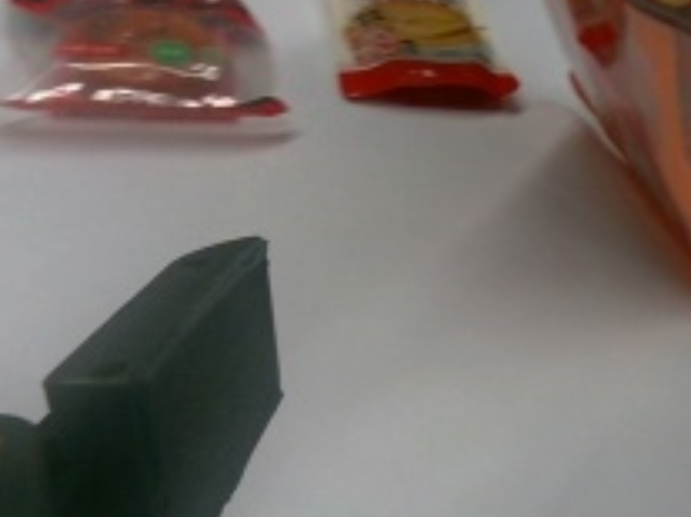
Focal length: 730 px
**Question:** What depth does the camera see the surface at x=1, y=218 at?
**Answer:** It's about 11.0 inches away.

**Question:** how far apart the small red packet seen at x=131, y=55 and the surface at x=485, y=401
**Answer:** Estimated: 8.4 inches.

